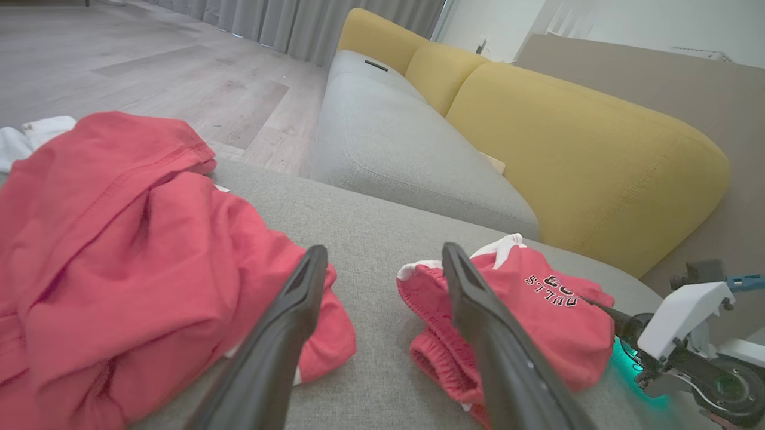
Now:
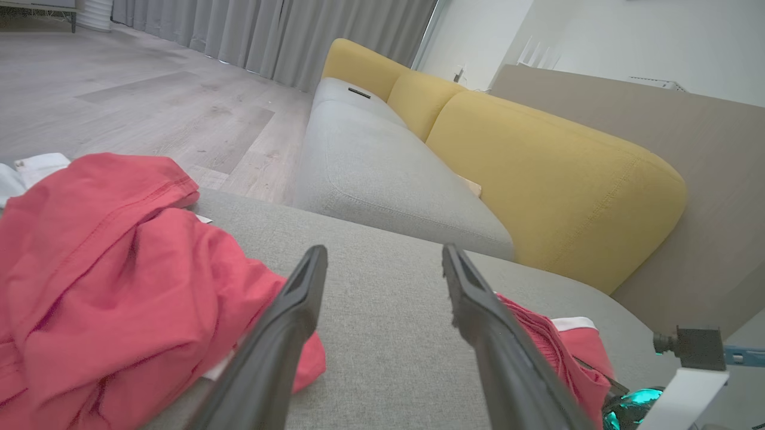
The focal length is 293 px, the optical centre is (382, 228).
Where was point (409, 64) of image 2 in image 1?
[428, 36]
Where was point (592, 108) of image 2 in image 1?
[628, 81]
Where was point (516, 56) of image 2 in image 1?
[544, 25]
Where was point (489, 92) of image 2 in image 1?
[514, 63]
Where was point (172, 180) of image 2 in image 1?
[187, 144]
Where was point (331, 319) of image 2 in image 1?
[358, 297]
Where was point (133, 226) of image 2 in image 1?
[145, 189]
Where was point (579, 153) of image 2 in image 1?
[615, 127]
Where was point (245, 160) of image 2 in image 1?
[260, 135]
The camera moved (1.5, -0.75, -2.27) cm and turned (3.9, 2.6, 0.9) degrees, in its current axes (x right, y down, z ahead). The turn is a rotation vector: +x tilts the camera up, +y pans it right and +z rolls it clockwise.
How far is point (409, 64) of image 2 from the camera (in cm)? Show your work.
Match in image 1: (428, 36)
Lens distortion: small
Without the rotation = (428, 36) rotated by (-3.9, -2.6, -0.9) degrees = (410, 64)
Shift in x = 410 − 409 = 1 px, too small to triangulate
Depth by eye ≈ 342.3 cm
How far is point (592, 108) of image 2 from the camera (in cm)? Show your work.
Match in image 1: (628, 81)
Lens distortion: too large to triangulate
Depth by eye ≈ 108.9 cm
